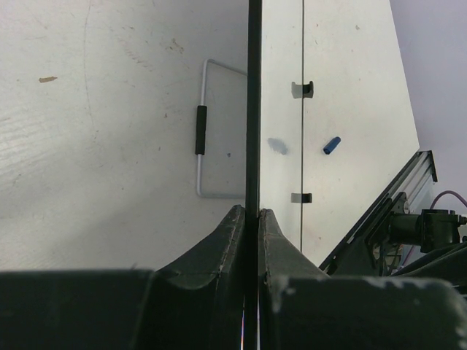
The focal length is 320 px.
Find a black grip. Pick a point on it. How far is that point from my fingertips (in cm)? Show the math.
Where the fingertips would meet: at (253, 214), depth: about 14.9 cm
Black grip: at (202, 109), depth: about 34.3 cm
Ahead = object depth - fingertip depth = 34.3 - 14.9 = 19.4 cm
Right of the fingertips: about -6.2 cm
Down from the fingertips: about -9.3 cm
Total distance = sqrt(ahead^2 + right^2 + down^2) = sqrt(19.4^2 + (-6.2)^2 + (-9.3)^2) = 22.4 cm
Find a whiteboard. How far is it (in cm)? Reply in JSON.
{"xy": [359, 109], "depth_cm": 58.5}
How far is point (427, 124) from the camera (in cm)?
80.7
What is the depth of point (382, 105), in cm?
65.3
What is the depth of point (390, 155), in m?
0.675
